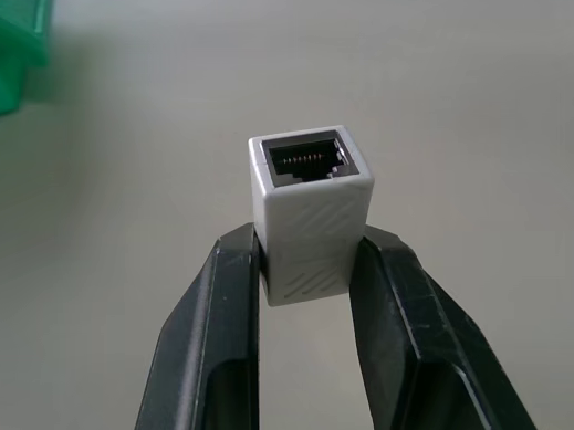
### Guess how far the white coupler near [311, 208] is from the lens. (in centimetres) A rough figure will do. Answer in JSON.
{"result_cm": 8}

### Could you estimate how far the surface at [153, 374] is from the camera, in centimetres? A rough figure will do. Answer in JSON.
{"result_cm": 6}

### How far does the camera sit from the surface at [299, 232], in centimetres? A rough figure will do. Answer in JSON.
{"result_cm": 8}

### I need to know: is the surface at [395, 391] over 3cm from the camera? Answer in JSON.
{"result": true}

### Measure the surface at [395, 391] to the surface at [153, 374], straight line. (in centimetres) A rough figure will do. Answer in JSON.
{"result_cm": 4}

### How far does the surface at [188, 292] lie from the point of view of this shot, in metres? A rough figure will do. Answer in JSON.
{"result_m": 0.07}

